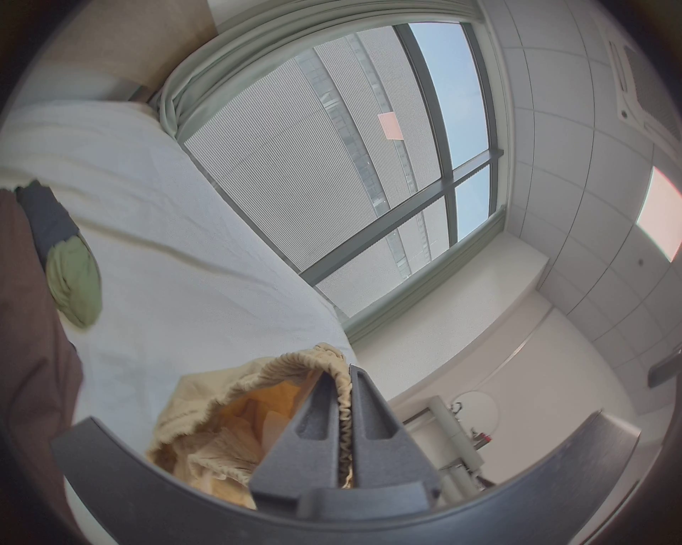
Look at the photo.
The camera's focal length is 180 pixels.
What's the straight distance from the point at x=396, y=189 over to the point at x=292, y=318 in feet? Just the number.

4.3

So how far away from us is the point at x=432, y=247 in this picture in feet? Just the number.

6.3

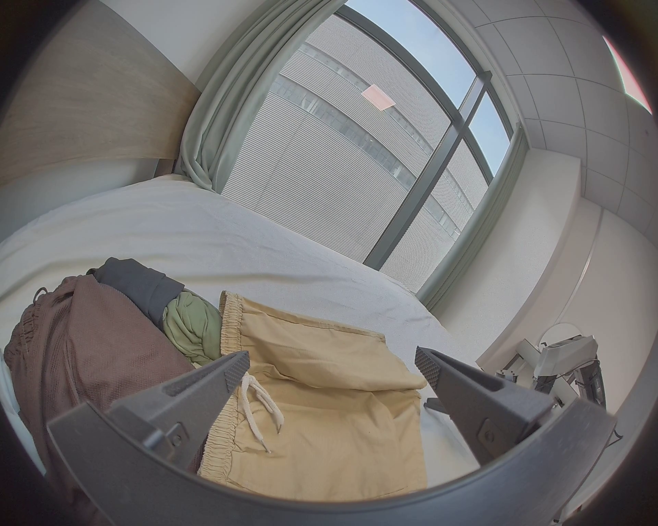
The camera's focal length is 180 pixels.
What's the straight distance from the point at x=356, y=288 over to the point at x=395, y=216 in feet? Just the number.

3.1

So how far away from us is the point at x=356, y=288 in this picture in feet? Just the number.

2.7

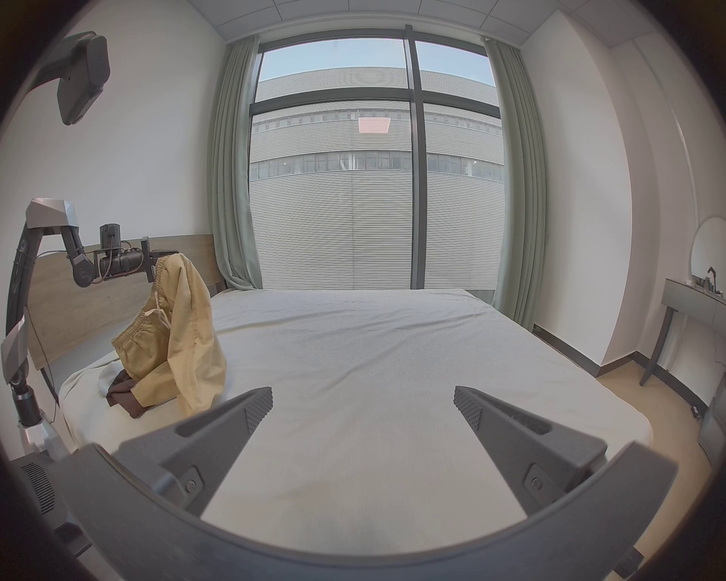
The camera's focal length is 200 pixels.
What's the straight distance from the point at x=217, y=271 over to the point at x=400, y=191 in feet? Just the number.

5.3

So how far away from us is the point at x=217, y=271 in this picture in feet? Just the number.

4.5

